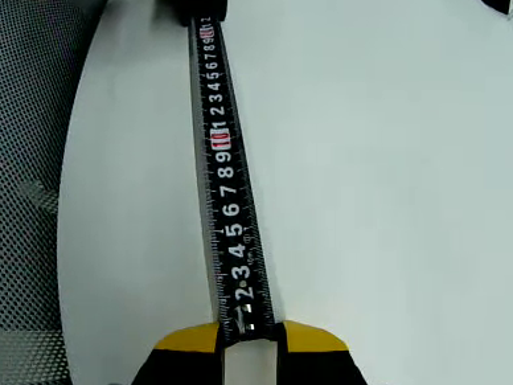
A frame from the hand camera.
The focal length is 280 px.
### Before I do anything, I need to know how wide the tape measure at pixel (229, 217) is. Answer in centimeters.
That'd be about 2.5cm.

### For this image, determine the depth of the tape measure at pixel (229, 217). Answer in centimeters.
13.0cm or so.

